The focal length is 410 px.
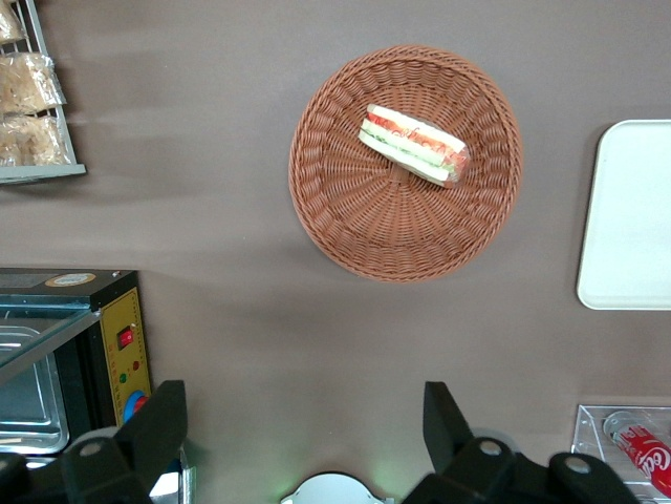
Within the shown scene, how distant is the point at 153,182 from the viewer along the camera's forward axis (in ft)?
1.94

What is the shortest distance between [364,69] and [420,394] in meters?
0.49

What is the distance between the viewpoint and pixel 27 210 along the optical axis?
0.61 meters

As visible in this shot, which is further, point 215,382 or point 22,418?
point 215,382

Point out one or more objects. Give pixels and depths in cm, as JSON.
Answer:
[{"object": "basket", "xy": [356, 209], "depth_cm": 57.3}, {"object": "tray", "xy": [633, 219], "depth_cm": 56.8}, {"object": "sandwich", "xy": [415, 142], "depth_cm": 46.4}]

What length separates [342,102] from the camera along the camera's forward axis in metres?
0.53

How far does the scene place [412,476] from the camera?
69.9 centimetres

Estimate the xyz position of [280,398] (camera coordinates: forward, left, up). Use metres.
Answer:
(0.672, 0.096, -0.233)

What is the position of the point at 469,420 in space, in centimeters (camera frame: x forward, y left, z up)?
(66.5, -21.5, -26.7)

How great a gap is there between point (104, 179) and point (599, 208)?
711mm

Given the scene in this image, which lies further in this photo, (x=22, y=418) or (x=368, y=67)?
(x=22, y=418)

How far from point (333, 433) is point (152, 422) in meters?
0.62

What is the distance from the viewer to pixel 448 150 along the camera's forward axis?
17.24 inches

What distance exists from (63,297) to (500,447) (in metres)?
0.57

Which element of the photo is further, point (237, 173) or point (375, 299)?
point (375, 299)

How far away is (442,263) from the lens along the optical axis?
1.814 ft

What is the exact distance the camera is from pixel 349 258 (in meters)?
0.56

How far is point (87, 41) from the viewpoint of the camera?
21.49 inches
